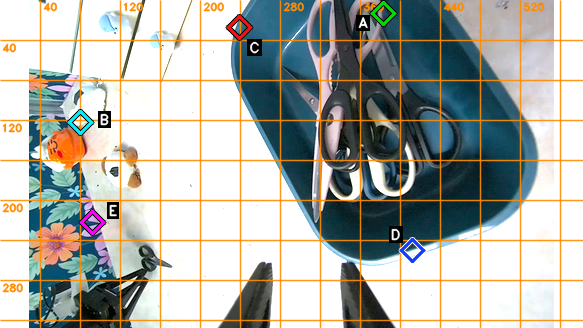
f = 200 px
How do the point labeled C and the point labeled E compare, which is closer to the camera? The point labeled C.
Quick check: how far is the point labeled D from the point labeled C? 234 mm.
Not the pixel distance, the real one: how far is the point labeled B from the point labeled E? 341 mm.
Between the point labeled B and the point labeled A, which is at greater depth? The point labeled B.
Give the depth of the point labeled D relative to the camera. 148 mm.
